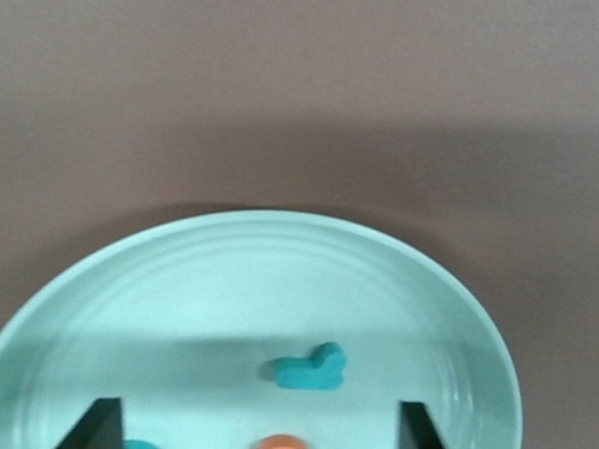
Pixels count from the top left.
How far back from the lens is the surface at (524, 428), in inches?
9.3 in.
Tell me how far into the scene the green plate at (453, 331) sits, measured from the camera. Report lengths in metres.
0.200 m.
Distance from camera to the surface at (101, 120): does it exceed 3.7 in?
Yes.
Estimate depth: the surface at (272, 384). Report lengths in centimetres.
21.0 cm.
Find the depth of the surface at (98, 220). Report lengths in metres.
0.189 m.
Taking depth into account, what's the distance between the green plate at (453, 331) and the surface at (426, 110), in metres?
0.080 m.
